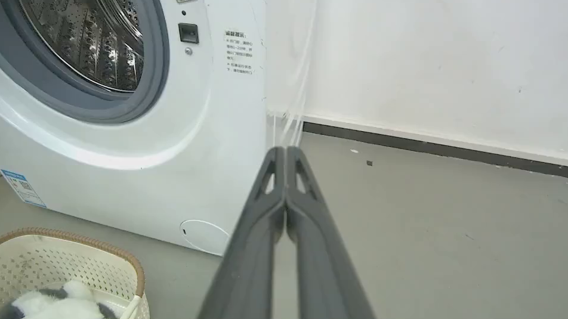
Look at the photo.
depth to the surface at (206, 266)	64 cm
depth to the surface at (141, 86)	40 cm
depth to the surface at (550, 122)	80 cm
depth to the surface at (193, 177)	47 cm
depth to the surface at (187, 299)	58 cm
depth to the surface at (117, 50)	54 cm
